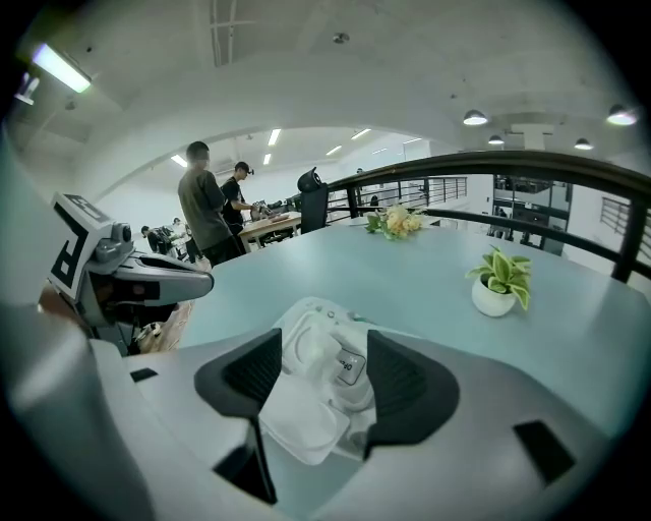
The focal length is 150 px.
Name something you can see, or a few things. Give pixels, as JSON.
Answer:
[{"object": "wipe pack", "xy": [307, 411]}]

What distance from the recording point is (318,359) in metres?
0.118

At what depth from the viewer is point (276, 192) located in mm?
5315

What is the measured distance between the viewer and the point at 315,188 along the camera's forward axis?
3.801 feet

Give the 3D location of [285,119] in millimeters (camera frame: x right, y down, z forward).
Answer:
(-623, -2110, 1827)

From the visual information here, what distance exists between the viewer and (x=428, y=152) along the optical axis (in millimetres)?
3694

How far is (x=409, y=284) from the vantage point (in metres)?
0.247

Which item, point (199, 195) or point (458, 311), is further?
point (199, 195)

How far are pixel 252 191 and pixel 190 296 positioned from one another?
6.065m

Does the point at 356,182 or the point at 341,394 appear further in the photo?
the point at 356,182

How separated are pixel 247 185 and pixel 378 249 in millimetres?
6043

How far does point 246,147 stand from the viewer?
3860mm

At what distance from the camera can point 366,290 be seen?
0.851 ft

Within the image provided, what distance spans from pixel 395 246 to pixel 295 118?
2697 millimetres

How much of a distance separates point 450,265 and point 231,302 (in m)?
0.472

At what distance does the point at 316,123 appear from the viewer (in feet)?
6.811

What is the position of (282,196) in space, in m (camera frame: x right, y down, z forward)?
(-1.650, -2.296, 5.420)

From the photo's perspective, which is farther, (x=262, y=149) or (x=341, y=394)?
(x=262, y=149)
